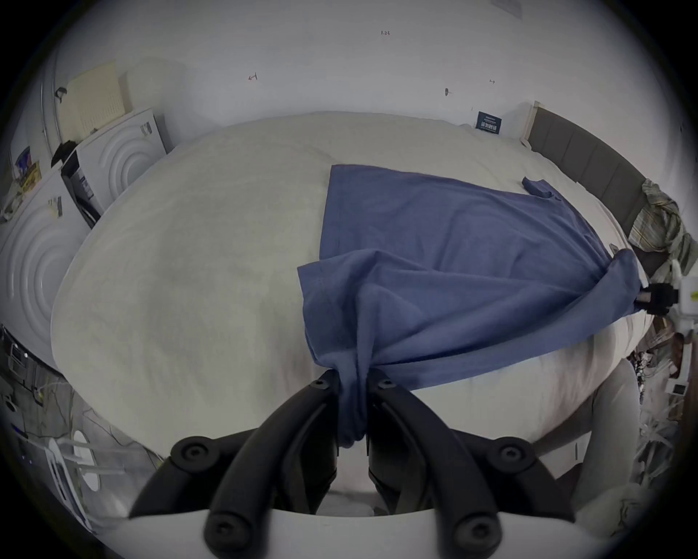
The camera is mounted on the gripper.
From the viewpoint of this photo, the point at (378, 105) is 800 millimetres away.
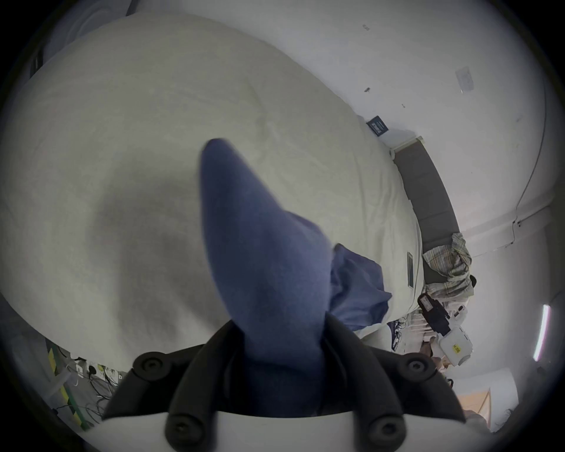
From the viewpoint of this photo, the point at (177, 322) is 132 millimetres away.
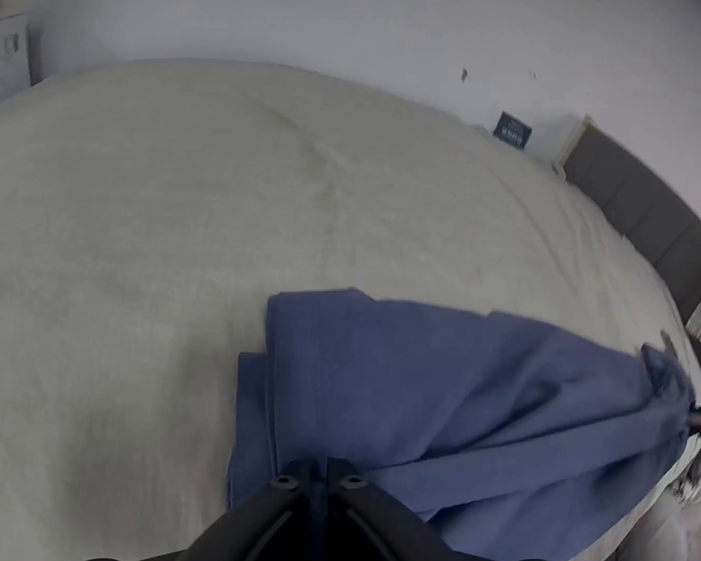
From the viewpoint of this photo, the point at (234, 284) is 149 millimetres away.
